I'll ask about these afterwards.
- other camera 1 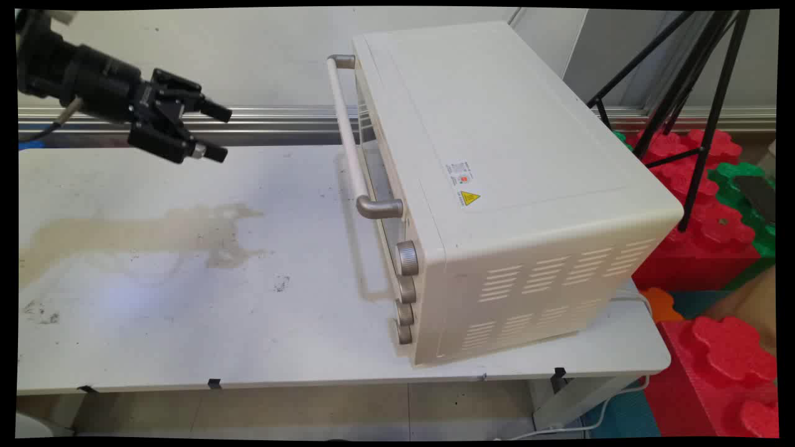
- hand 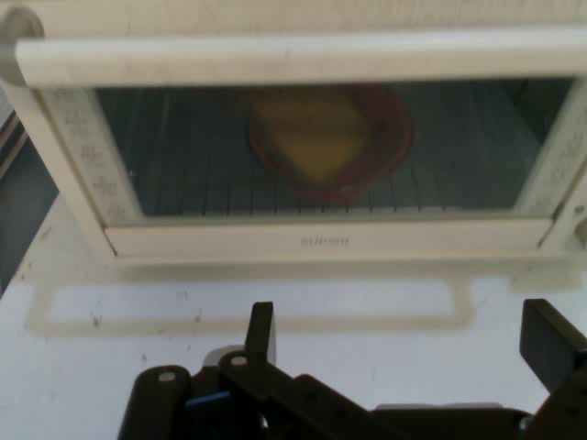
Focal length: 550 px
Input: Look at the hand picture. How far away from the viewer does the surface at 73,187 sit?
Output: 42.2 cm
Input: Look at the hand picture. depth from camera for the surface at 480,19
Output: 31.3 cm
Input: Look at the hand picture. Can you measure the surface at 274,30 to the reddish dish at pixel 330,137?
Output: 12.8 cm
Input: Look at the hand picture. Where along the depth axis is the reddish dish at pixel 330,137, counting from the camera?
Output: 42.9 cm
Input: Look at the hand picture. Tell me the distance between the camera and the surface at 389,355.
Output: 48.1 cm
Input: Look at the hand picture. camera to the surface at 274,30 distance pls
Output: 31.6 cm
